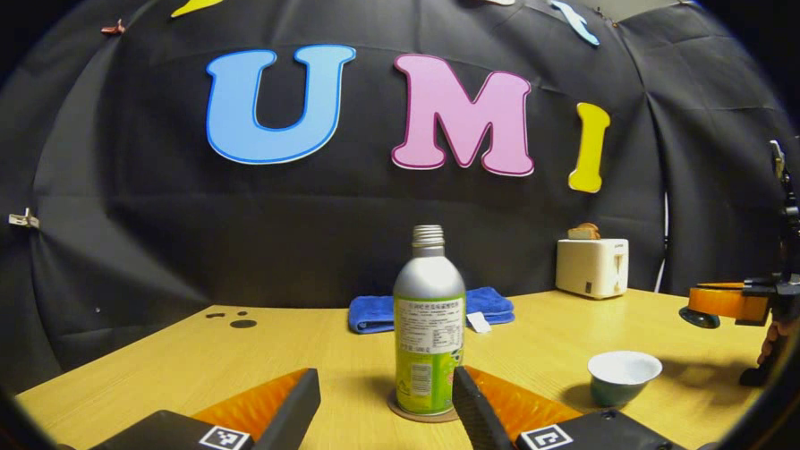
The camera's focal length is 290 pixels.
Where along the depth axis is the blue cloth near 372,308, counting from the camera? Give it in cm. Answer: The camera is 57.6 cm from the blue cloth near 372,308.
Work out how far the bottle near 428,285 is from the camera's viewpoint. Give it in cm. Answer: The depth is 22.9 cm.
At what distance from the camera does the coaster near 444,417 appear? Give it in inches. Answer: The coaster near 444,417 sits about 8.7 in away.
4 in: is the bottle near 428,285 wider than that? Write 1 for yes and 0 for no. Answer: 0
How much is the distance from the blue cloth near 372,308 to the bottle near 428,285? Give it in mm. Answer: About 372 mm apart.
